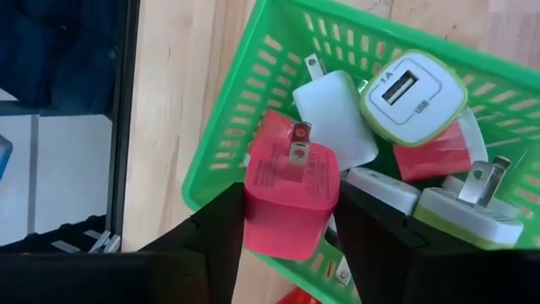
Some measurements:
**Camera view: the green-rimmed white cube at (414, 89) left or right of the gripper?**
Should be right.

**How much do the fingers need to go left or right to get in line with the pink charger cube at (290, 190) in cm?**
From here, 0.3 centimeters to the left.

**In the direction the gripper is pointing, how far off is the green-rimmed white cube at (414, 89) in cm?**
1.4 centimeters or so.

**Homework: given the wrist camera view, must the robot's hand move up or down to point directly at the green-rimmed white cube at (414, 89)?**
It has to go up to point at the green-rimmed white cube at (414, 89).

